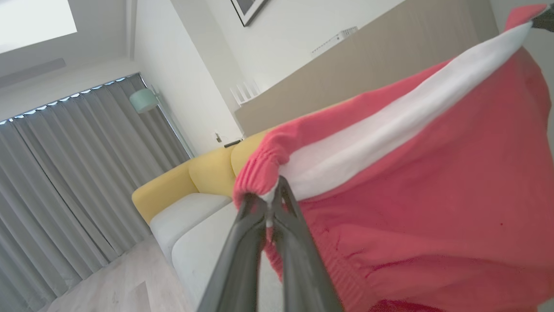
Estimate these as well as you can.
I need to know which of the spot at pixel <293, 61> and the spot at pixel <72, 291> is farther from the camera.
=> the spot at pixel <72, 291>
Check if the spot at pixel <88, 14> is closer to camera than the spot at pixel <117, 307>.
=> no
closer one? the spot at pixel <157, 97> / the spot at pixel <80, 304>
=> the spot at pixel <80, 304>
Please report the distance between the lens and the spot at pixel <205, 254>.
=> 0.99 metres
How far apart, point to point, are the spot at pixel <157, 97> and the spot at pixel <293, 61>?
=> 2.35 metres
